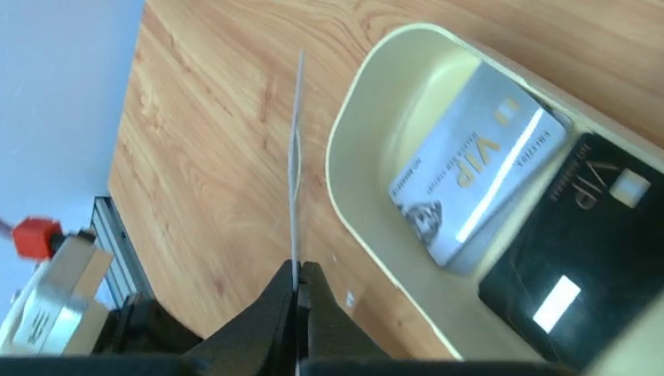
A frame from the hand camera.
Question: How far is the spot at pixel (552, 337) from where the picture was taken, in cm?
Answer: 19.8 centimeters

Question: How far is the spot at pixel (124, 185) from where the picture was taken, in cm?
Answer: 64.7 centimeters

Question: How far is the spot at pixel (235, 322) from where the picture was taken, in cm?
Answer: 9.4 centimeters

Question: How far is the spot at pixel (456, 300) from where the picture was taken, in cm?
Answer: 22.6 centimeters

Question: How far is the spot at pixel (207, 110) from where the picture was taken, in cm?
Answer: 46.5 centimeters

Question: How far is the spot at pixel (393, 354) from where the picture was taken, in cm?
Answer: 27.7 centimeters

